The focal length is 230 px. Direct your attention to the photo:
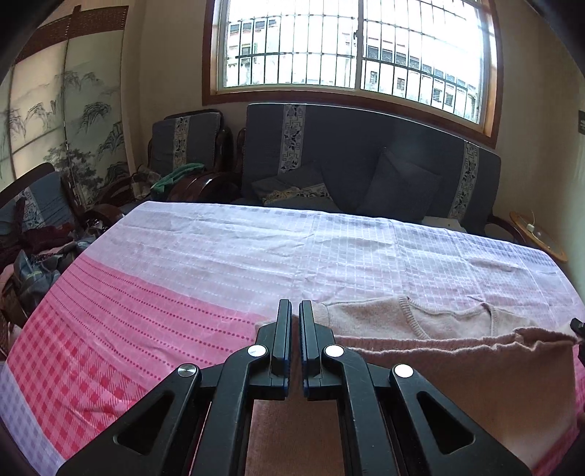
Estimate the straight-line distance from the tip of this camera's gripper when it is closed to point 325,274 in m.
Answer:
0.185

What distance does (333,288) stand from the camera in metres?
0.289

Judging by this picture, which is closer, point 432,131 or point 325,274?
point 325,274

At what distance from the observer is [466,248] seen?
37.5 cm

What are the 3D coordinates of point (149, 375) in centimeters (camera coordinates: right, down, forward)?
(-14.9, 13.2, 16.8)

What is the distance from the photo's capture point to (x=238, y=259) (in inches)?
12.88

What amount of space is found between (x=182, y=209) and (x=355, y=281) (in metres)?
0.392

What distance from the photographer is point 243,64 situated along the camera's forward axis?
1.200 m

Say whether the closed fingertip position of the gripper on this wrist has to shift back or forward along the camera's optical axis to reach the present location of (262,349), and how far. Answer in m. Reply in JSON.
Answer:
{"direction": "back", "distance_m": 0.051}

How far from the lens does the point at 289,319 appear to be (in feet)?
0.341

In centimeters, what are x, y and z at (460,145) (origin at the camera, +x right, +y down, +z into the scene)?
(91.0, -55.6, 87.8)

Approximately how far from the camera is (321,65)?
1.142 metres

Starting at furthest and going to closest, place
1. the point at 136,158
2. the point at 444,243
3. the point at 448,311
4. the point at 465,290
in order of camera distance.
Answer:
the point at 136,158 > the point at 444,243 > the point at 465,290 > the point at 448,311

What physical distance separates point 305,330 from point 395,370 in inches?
1.71

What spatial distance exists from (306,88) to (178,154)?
2.950ft

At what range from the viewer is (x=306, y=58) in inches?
44.39

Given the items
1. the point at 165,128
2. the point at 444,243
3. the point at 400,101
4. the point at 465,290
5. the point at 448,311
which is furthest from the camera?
the point at 165,128

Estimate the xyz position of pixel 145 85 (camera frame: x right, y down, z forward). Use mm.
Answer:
(-1165, -1275, 1125)

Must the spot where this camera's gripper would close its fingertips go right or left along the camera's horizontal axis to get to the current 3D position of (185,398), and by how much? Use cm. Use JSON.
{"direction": "left", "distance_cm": 3.4}

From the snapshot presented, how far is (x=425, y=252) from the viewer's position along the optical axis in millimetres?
360

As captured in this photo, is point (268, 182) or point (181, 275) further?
point (268, 182)

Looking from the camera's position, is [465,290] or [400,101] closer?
[465,290]

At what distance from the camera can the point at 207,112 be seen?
1.154m

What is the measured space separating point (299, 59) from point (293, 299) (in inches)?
63.22

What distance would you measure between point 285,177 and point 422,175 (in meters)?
0.715

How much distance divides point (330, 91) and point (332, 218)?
3.494 ft

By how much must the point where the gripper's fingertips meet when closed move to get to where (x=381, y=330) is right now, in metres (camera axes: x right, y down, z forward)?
(0.099, 0.059, 0.098)
